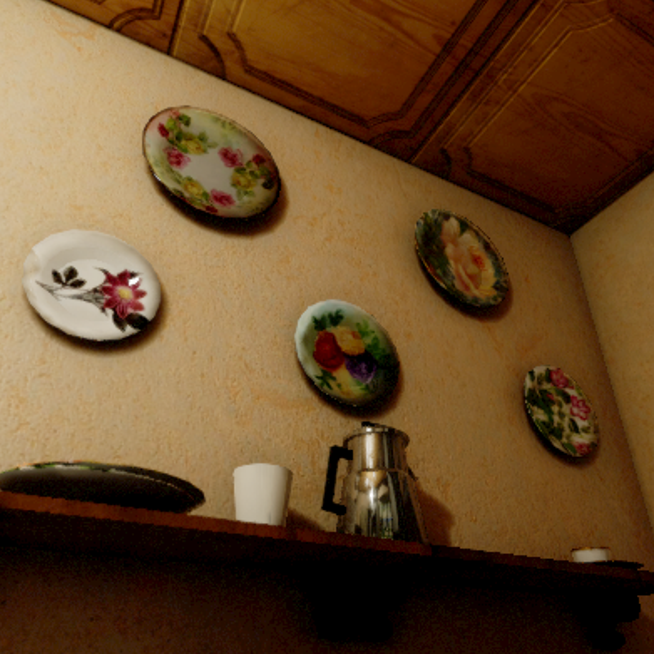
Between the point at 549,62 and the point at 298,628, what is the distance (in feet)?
5.48

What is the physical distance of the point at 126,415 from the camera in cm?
103

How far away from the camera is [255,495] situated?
0.91 meters

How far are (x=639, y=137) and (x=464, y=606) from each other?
1619 millimetres

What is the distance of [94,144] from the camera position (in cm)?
134

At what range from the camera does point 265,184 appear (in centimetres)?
151

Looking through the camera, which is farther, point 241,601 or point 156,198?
point 156,198

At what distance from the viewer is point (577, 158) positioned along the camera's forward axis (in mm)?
1972

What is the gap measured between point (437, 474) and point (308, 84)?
3.98 ft

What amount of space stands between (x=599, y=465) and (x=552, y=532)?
35cm

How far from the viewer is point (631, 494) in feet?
5.42

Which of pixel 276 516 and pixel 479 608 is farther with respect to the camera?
pixel 479 608

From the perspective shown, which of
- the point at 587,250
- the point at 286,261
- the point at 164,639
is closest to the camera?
the point at 164,639

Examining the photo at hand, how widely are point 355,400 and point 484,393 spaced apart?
0.48 meters

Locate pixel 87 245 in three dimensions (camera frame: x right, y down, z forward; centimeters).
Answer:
(-52, -17, 116)

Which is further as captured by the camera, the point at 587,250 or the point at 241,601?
the point at 587,250

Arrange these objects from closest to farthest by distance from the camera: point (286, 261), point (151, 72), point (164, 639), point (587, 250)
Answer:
point (164, 639) → point (286, 261) → point (151, 72) → point (587, 250)

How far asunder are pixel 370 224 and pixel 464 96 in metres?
0.49

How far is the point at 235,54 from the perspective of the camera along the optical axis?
1641mm

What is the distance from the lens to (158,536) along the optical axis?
0.74m

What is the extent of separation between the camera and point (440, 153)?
194cm

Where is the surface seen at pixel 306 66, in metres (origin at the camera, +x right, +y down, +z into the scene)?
(-0.07, -0.75, 1.68)

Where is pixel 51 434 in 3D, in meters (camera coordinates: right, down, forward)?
(-0.51, 0.20, 0.94)
